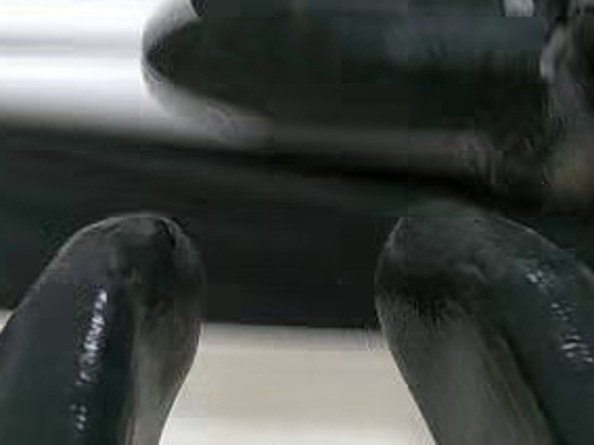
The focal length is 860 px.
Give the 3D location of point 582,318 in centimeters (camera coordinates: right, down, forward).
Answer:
(2.3, 0.8, 7.0)

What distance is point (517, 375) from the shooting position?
0.067 m

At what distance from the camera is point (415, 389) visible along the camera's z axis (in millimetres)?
93

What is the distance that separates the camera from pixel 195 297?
0.298 feet

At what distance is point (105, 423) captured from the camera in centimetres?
6.1

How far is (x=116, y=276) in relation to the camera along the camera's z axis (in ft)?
0.243

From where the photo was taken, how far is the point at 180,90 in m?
0.178

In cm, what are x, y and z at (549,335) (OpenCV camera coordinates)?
(2.0, 0.9, 6.8)

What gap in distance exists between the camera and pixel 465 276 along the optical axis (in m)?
0.076

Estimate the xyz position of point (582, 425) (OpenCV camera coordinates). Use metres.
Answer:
(0.020, 0.014, 0.062)

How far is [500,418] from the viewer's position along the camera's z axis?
7.1cm

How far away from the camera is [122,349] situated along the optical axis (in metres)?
0.067
